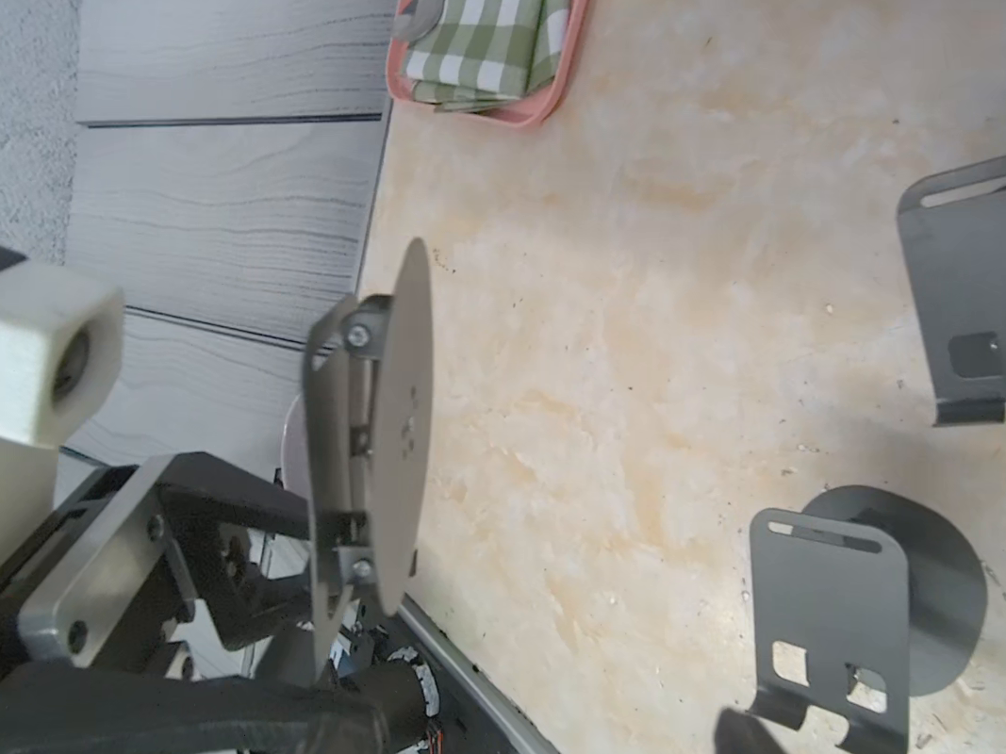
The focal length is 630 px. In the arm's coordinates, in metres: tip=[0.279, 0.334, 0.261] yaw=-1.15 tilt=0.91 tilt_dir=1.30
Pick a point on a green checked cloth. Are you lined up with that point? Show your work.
Green checked cloth: at (488, 57)
Where the gripper would land if it went straight down: (904, 553)
Error right in the image ≈ -0.268 m
Error up in the image ≈ 0.282 m
Image right, in the arm's axes = (cos(yaw), sin(yaw)) = (cos(-1.15), sin(-1.15)) = (0.408, -0.913)
Image up, in the arm's axes = (-sin(yaw), cos(yaw)) = (0.913, 0.408)
Move = error right × image right + error up × image up = -0.268 × (0.408, -0.913) + 0.282 × (0.913, 0.408) = (0.148, 0.360) m
Goal = tip + move = (0.279, 0.334) + (0.148, 0.360) = (0.427, 0.694) m
Distance to move = √(0.148² + 0.360²) = 0.389 m
Lined up (within 0.02 m)? 0.389 ≥ 0.02, so no
